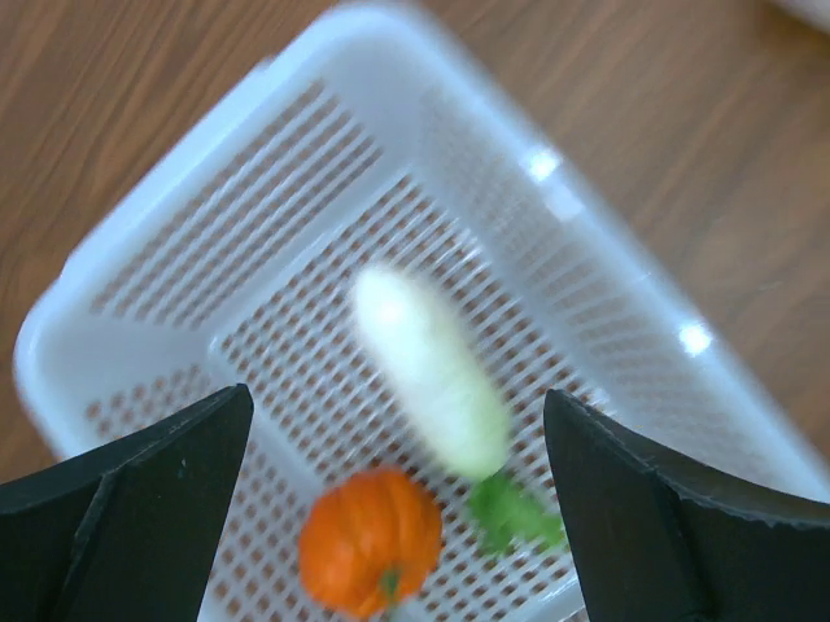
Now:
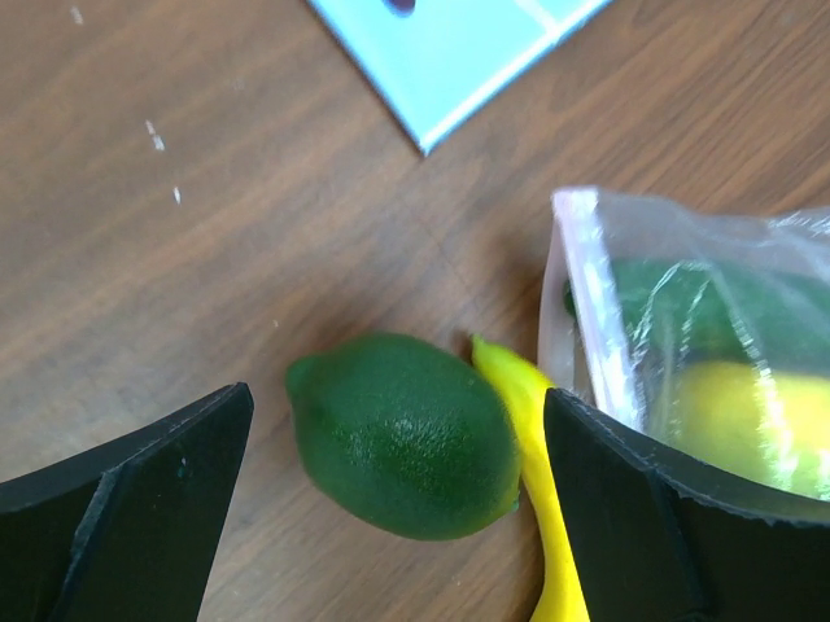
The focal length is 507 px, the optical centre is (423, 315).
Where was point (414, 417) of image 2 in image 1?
out of view
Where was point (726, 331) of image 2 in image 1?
out of view
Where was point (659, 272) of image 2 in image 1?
out of view
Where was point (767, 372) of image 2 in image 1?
out of view
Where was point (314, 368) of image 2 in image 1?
out of view
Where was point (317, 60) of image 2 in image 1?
out of view
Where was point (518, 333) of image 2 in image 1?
out of view
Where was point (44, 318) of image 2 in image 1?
out of view
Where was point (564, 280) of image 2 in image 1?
out of view
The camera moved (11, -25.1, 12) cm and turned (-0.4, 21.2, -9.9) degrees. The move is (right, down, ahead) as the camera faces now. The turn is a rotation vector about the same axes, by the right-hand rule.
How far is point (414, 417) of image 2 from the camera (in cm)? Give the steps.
Same point in image 1: out of view, so can't triangulate
Depth by eye: about 15.2 cm
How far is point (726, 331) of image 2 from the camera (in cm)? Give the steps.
Same point in image 1: out of view, so can't triangulate
Depth by eye: about 17.7 cm
